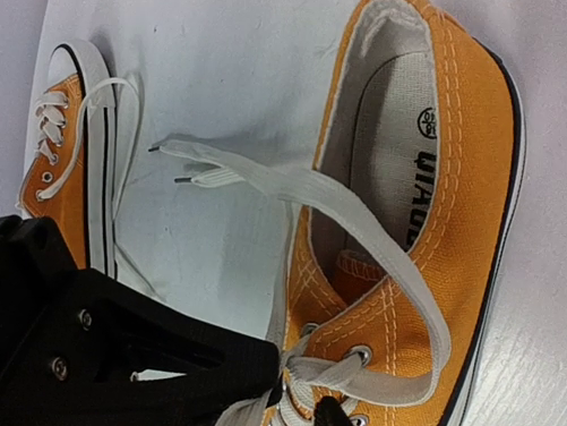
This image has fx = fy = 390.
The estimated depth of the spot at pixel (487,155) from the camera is 9 cm.
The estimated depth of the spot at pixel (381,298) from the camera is 11 cm.
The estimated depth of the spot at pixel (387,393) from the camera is 11 cm.
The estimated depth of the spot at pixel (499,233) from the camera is 11 cm.
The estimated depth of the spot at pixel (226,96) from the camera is 22 cm.
